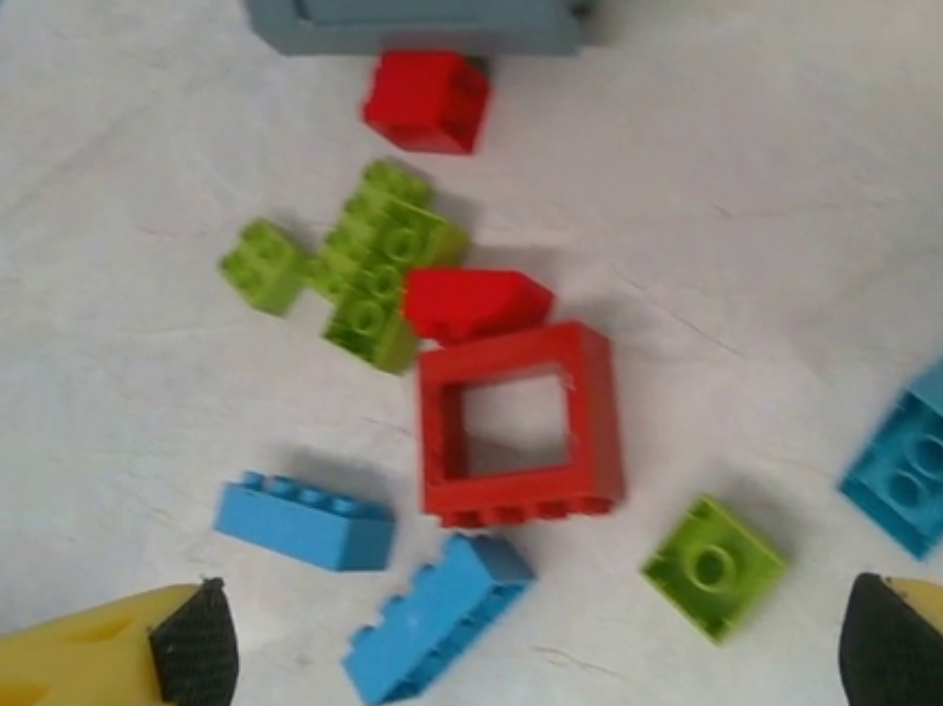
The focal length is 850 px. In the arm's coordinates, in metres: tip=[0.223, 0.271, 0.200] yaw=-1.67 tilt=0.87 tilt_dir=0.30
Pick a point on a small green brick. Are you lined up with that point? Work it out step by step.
Small green brick: pixel (712, 567)
Spot straight below the gripper: (803, 601)
Error right in the picture ≈ -0.023 m
Error up in the picture ≈ 0.011 m
Picture right, in the arm's axes = (cos(yaw), sin(yaw)) = (cos(-1.67), sin(-1.67)) = (-0.099, -0.995)
Picture up, in the arm's axes = (-sin(yaw), cos(yaw)) = (0.995, -0.099)
Move = error right × picture right + error up × picture up = -0.023 × (-0.099, -0.995) + 0.011 × (0.995, -0.099) = (0.013, 0.022) m
Target = tip + move = (0.223, 0.271) + (0.013, 0.022) = (0.236, 0.293) m
Distance to move = √(0.013² + 0.022²) = 0.026 m
Lined up (within 0.02 m)? 0.026 ≥ 0.02, so no
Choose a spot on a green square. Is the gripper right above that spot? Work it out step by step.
Green square: pixel (267, 267)
Spot straight below the gripper: (803, 601)
Error right in the picture ≈ -0.207 m
Error up in the picture ≈ 0.139 m
Picture right, in the arm's axes = (cos(yaw), sin(yaw)) = (cos(-1.67), sin(-1.67)) = (-0.099, -0.995)
Picture up, in the arm's axes = (-sin(yaw), cos(yaw)) = (0.995, -0.099)
Move = error right × picture right + error up × picture up = -0.207 × (-0.099, -0.995) + 0.139 × (0.995, -0.099) = (0.159, 0.192) m
Target = tip + move = (0.223, 0.271) + (0.159, 0.192) = (0.382, 0.463) m
Distance to move = √(0.159² + 0.192²) = 0.249 m
Lined up (within 0.02 m)? 0.249 ≥ 0.02, so no
